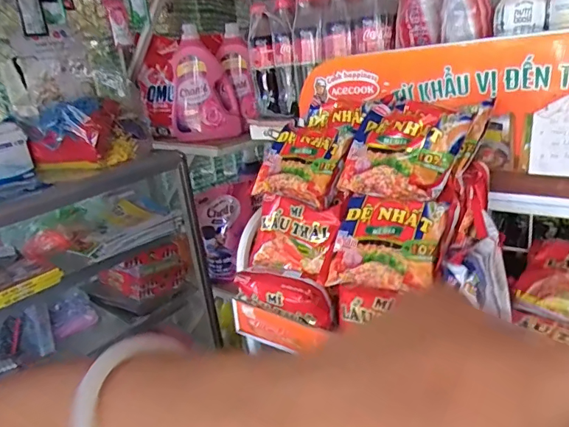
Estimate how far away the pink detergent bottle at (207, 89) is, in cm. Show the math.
Endpoints: (194, 24), (206, 141)
True span ≈ 39.3 cm
Apparent span = sqrt((206 - 194)^2 + (141 - 24)^2) = 118 px
Focal length ≈ 460 px
Depth = focal length * true span / apparent span = 460 * 39.3 / 118 = 153.2 cm
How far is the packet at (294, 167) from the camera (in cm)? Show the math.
Endpoints: (335, 128), (311, 206)
True span ≈ 10.9 cm
Apparent span = sqrt((335 - 311)^2 + (206 - 128)^2) = 82 px
Depth = focal length * true span / apparent span = 460 * 10.9 / 82 = 61.1 cm
